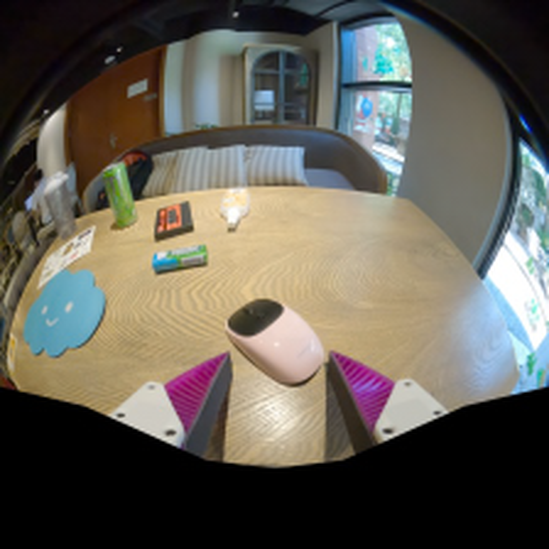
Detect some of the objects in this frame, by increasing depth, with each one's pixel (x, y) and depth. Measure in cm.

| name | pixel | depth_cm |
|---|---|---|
| pink computer mouse | [268, 332] | 19.4 |
| green can | [116, 180] | 31.8 |
| black and red cassette | [175, 219] | 37.9 |
| striped cushion | [221, 167] | 105.0 |
| striped cushion | [265, 165] | 106.4 |
| striped cushion | [160, 182] | 107.8 |
| grey sofa | [332, 160] | 123.3 |

